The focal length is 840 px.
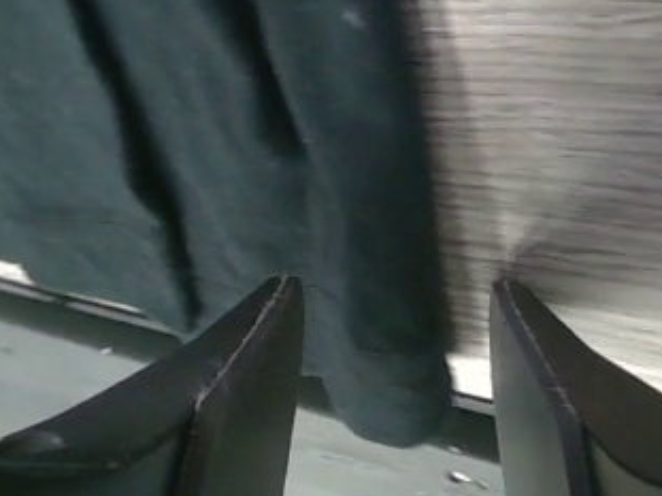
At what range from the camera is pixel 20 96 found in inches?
7.17

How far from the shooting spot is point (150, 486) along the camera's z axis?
64 millimetres

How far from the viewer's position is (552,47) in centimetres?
11.4

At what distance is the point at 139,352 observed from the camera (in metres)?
0.248

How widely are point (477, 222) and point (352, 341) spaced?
3.4 cm

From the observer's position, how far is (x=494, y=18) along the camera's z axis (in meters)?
0.116

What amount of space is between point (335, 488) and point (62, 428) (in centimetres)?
15.0

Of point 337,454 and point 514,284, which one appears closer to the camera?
point 514,284

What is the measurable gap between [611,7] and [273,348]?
0.213ft

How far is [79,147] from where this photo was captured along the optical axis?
0.584ft

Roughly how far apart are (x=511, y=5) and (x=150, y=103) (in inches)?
2.96

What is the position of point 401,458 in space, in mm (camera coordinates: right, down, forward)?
(17, 49, 199)

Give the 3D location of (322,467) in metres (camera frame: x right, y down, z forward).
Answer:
(-0.002, 0.057, 0.222)

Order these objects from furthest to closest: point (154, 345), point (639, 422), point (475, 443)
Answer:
1. point (154, 345)
2. point (475, 443)
3. point (639, 422)

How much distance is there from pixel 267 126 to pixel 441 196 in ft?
0.106

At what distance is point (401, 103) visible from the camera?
12.9 cm

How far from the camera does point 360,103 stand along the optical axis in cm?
12.9

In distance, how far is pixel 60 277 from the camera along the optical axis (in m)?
0.220

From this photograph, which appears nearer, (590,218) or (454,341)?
(590,218)

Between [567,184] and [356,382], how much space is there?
0.197ft

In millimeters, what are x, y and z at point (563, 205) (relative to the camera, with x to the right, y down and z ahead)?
(37, -7, 130)

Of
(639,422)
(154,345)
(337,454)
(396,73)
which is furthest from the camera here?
(154,345)
